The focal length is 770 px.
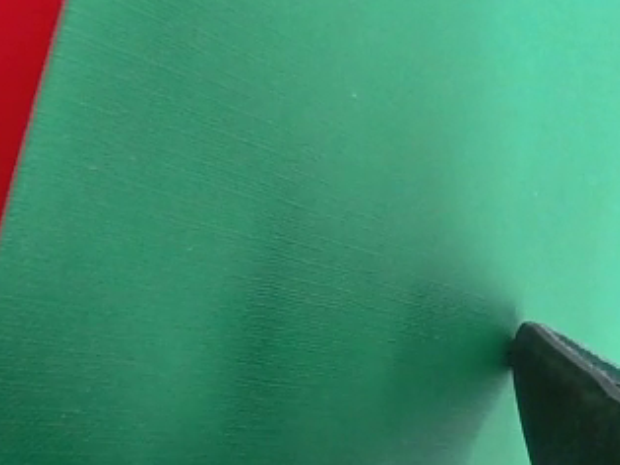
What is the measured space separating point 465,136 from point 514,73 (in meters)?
0.017

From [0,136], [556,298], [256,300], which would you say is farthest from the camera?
[556,298]

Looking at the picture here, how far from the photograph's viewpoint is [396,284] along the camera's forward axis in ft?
0.414

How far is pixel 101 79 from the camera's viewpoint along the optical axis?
0.090 meters

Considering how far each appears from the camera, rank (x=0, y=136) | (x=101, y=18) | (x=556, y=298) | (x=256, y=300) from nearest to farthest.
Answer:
(x=101, y=18), (x=256, y=300), (x=0, y=136), (x=556, y=298)

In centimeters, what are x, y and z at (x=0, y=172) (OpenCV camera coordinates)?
(-5.4, -1.1, 13.4)

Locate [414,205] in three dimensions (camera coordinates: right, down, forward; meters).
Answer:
(0.017, -0.004, 0.126)

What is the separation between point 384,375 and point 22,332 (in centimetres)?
6.1

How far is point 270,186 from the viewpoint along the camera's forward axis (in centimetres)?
10.8

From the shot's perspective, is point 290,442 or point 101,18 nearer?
point 101,18

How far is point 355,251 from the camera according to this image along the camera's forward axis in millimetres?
120

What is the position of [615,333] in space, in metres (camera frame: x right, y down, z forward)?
(0.068, 0.023, 0.172)

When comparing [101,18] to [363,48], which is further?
[363,48]

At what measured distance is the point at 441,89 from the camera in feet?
0.415

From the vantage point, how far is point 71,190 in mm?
90

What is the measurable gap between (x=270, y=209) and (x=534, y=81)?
62 millimetres

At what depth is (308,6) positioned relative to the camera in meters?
0.107

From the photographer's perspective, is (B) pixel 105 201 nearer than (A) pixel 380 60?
Yes

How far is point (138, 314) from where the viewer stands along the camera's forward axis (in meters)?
0.098

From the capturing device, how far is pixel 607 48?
0.507 feet

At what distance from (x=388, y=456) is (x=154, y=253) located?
0.194 feet

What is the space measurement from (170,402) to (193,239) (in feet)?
0.072

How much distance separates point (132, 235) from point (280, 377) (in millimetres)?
33
